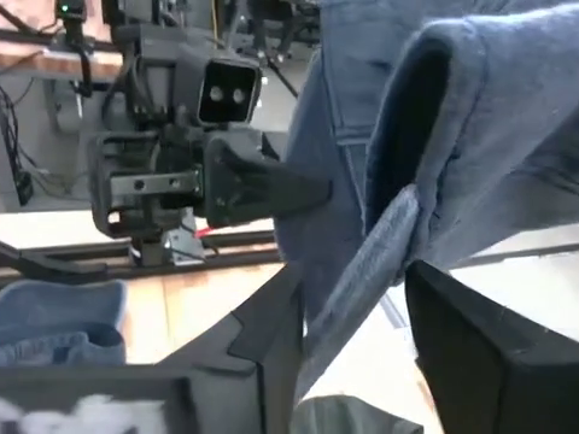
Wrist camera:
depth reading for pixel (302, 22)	435 cm
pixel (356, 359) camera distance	58 cm
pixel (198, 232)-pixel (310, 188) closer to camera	pixel (310, 188)
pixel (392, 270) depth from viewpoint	10 cm
